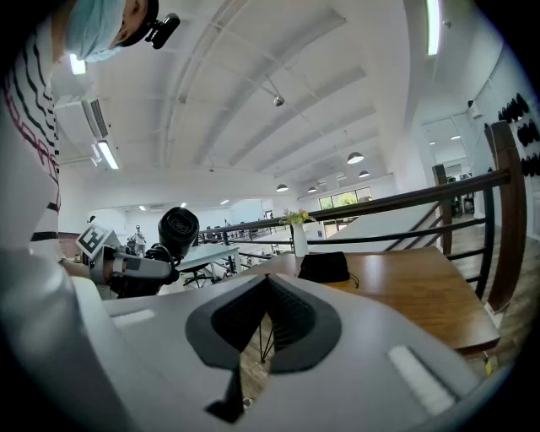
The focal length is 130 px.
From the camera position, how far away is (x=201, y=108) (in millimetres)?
2211

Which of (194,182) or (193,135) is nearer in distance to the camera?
(193,135)

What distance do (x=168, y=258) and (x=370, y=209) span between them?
93.1 cm

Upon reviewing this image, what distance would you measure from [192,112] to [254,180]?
371.3cm

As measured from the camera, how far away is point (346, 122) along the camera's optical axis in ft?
9.781

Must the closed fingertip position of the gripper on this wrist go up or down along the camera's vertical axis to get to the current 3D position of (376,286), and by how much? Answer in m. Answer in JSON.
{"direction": "down", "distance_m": 0.200}

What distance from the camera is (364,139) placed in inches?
137.75

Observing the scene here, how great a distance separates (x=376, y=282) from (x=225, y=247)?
5.291 feet

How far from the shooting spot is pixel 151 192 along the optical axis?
3488 millimetres

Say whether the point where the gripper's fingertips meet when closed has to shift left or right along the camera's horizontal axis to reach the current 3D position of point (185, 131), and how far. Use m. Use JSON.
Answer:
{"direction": "left", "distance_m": 2.151}

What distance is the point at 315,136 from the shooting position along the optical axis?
12.180 ft

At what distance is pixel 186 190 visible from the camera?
420.2 centimetres

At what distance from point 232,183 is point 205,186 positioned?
3.685 ft

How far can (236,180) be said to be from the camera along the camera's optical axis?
526.3cm

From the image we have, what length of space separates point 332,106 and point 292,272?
396.1cm

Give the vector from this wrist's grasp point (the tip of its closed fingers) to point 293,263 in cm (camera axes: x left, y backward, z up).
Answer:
(-16.3, -64.2, -26.1)

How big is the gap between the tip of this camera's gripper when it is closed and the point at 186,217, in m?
0.179

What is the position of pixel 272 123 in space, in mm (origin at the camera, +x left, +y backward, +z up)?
(-147, -3198, 2521)

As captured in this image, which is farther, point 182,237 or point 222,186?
point 222,186

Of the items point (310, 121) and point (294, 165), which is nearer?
point (310, 121)

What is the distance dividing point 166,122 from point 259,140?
260.8 centimetres

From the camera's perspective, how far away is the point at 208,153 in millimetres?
3868

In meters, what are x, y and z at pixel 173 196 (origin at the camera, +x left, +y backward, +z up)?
(3.372, -3.964, 0.591)

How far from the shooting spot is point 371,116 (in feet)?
8.413

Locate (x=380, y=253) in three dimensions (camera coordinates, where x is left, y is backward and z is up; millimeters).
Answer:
(-600, -539, -219)

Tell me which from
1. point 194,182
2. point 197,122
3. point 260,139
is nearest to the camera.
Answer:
point 197,122

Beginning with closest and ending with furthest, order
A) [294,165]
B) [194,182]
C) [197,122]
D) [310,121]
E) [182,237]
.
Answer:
[182,237] < [197,122] < [310,121] < [194,182] < [294,165]
